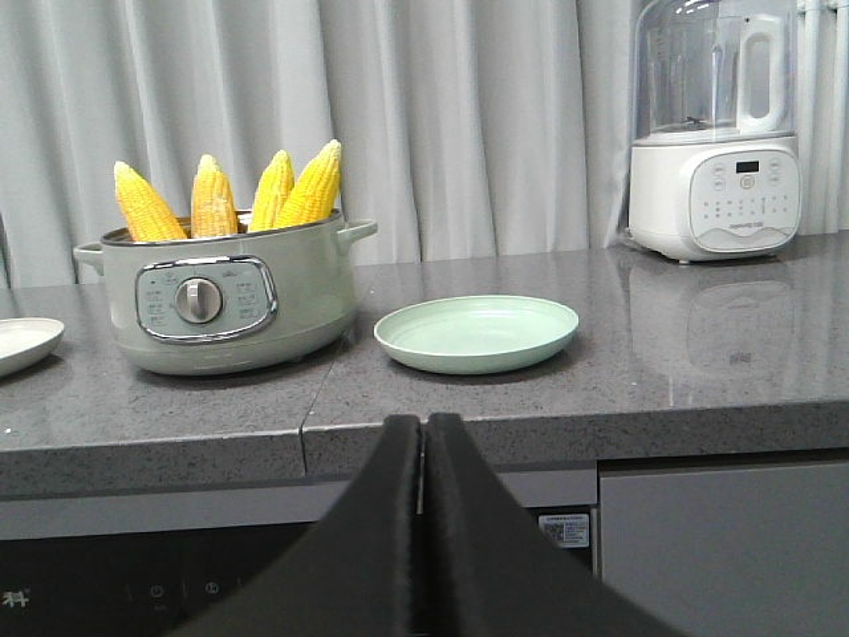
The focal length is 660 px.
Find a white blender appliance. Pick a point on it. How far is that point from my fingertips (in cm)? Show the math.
Where the fingertips would meet: at (425, 461), depth ≈ 12.0 cm
White blender appliance: at (715, 133), depth ≈ 90.7 cm
Forward = object depth − fingertip depth = 90.7 − 12.0 = 78.7 cm
Right of the fingertips ≈ 39.7 cm
Down from the fingertips ≈ -25.5 cm
Total distance = √(forward² + right² + down²) = √(78.7² + 39.7² + (-25.5)²) = 91.8 cm
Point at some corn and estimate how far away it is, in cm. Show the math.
Pixel: (227, 199)
Edge pixels: (191, 196), (232, 196)
Span in pixels = 232 − 191 = 41 px
True span ≈ 4.5 cm
Depth = focal length × true span / span in pixels = 660 × 4.5 / 41 = 72.4 cm
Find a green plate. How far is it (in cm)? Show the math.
Pixel: (478, 333)
Edge pixels: (373, 335), (575, 335)
Span in pixels = 575 − 373 = 202 px
True span ≈ 19.1 cm
Depth = focal length × true span / span in pixels = 660 × 19.1 / 202 = 62.4 cm
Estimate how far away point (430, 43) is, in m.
1.059
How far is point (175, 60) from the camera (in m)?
1.071
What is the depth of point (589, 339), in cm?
66.2
